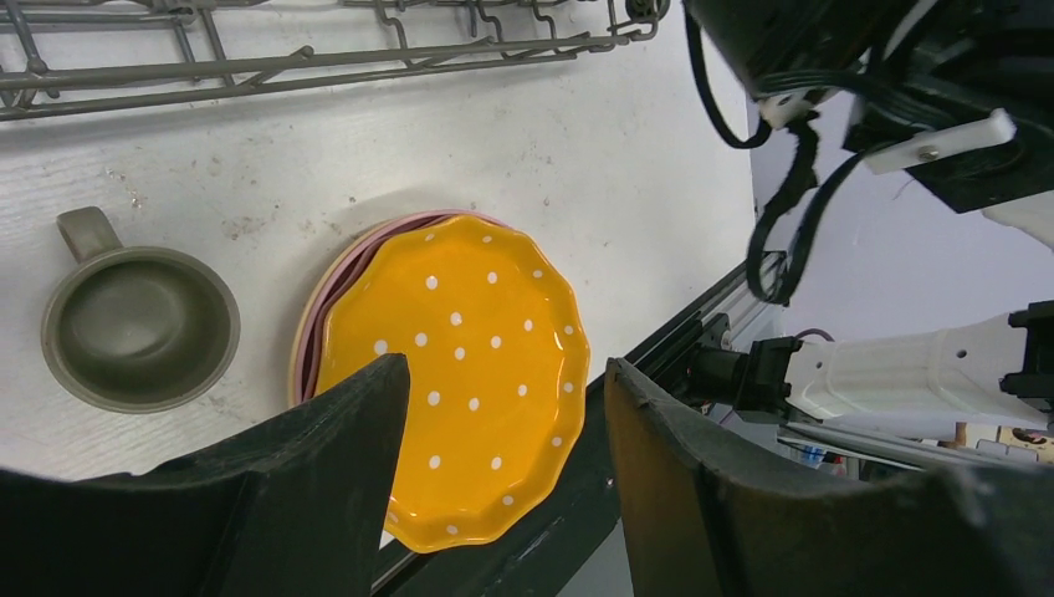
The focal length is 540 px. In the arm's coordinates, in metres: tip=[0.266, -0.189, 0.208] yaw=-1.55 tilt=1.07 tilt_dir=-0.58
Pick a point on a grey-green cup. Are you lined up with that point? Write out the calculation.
Grey-green cup: pixel (136, 326)
Going straight down, the gripper lands at: (251, 315)
Gap right in the image ≈ -0.054 m
Gap up in the image ≈ -0.001 m
Image right, in the arm's axes = (cos(yaw), sin(yaw)) = (cos(-1.55), sin(-1.55)) = (0.021, -1.000)
Image up, in the arm's axes = (-sin(yaw), cos(yaw)) = (1.000, 0.021)
Move = gap right × image right + gap up × image up = -0.054 × (0.021, -1.000) + (-0.001) × (1.000, 0.021) = (-0.002, 0.054) m
Goal = tip + move = (0.266, -0.189) + (-0.002, 0.054) = (0.264, -0.135) m
Distance to move = √((-0.002)² + 0.054²) = 0.054 m
Lined up (within 0.02 m)? 0.054 ≥ 0.02, so no
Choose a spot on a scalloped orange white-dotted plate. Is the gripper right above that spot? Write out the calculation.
Scalloped orange white-dotted plate: pixel (479, 336)
Going straight down, the gripper lands at: (251, 315)
Gap right in the image ≈ 0.120 m
Gap up in the image ≈ -0.017 m
Image right, in the arm's axes = (cos(yaw), sin(yaw)) = (cos(-1.55), sin(-1.55)) = (0.021, -1.000)
Image up, in the arm's axes = (-sin(yaw), cos(yaw)) = (1.000, 0.021)
Move = gap right × image right + gap up × image up = 0.120 × (0.021, -1.000) + (-0.017) × (1.000, 0.021) = (-0.014, -0.120) m
Goal = tip + move = (0.266, -0.189) + (-0.014, -0.120) = (0.252, -0.309) m
Distance to move = √((-0.014)² + (-0.120)²) = 0.121 m
Lined up (within 0.02 m)? 0.121 ≥ 0.02, so no
